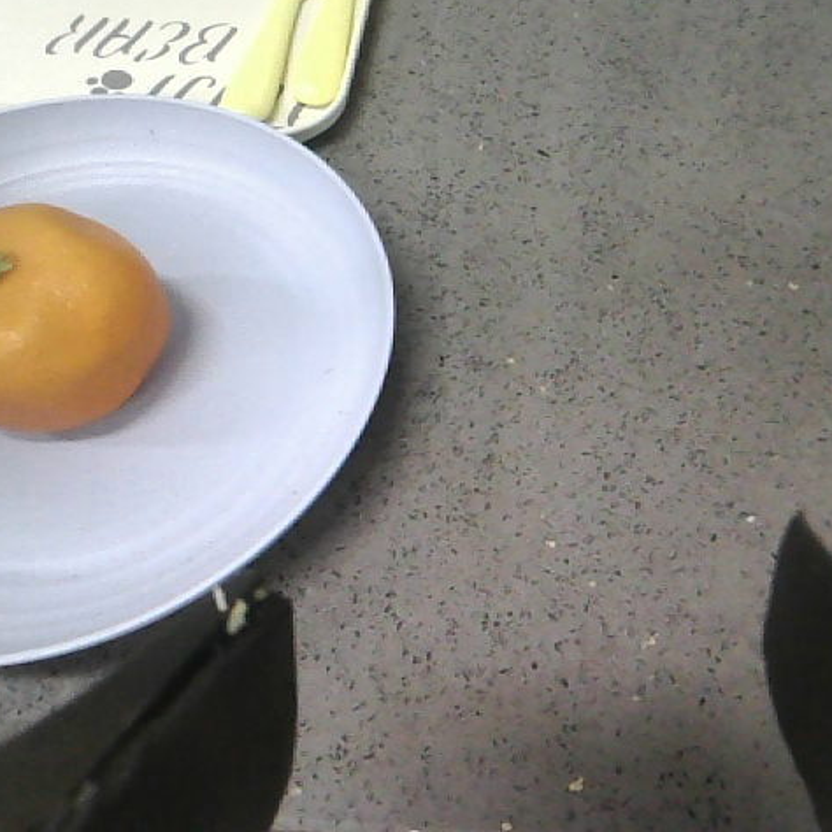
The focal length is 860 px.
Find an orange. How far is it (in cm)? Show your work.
Pixel: (48, 318)
Edges: (62, 208), (62, 430)
Size in pixels = 430 - 208 = 222 px
Physical size ~ 7.2 cm
Depth = focal length * physical size / size in pixels = 860 * 7.2 / 222 = 27.9 cm
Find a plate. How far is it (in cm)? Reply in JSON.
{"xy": [286, 392], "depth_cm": 31.0}
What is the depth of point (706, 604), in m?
0.277
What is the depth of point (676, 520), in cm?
29.2
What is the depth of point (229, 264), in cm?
34.1
